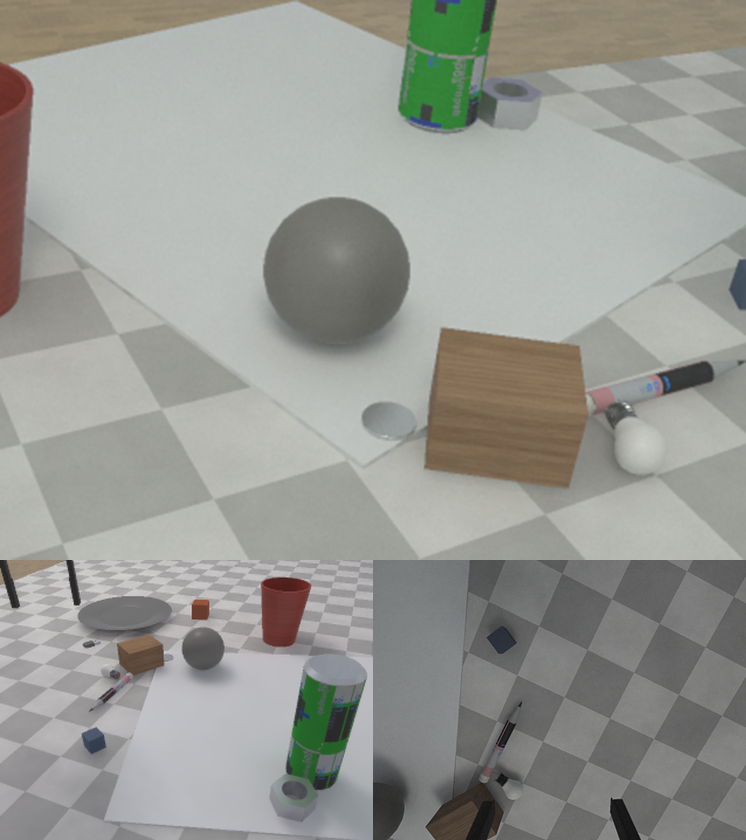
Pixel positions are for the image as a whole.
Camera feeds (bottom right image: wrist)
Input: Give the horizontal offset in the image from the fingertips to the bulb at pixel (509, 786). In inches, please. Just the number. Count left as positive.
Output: 1.9
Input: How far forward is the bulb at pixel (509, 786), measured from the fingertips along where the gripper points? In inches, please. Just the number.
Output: 4.8
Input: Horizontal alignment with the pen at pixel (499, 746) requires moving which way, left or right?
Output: left
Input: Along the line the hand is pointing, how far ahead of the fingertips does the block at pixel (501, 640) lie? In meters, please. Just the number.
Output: 0.125
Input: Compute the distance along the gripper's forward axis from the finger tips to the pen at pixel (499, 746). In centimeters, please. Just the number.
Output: 12.9
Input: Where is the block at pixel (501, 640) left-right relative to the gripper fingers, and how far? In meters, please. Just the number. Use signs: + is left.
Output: 0.050
